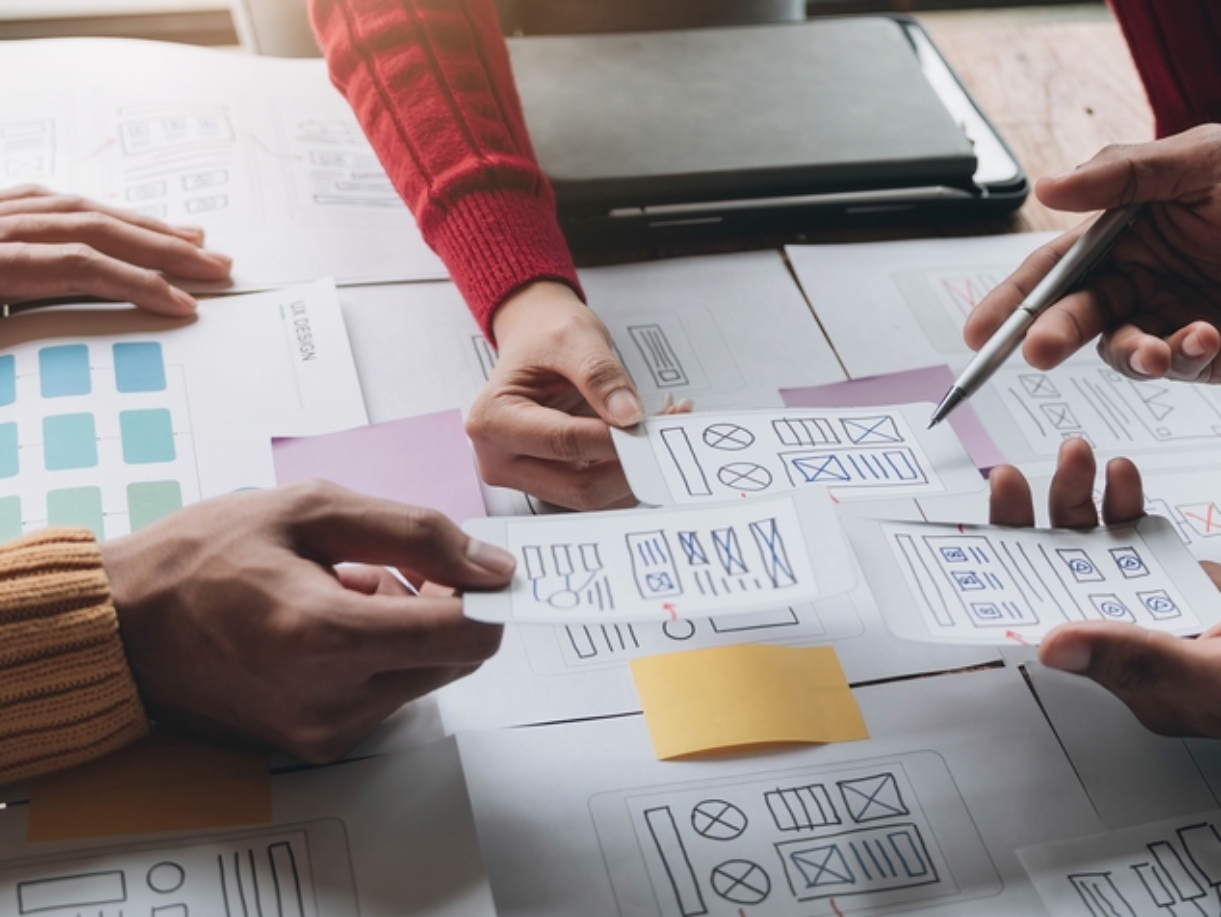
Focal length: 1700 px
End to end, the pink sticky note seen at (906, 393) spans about 8.6 cm.
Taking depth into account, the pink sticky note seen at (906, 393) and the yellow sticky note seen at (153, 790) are 30.1 cm apart.
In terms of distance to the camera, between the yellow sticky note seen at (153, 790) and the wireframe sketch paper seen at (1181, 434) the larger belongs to the wireframe sketch paper.
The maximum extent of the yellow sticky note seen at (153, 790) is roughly 6.6 cm.
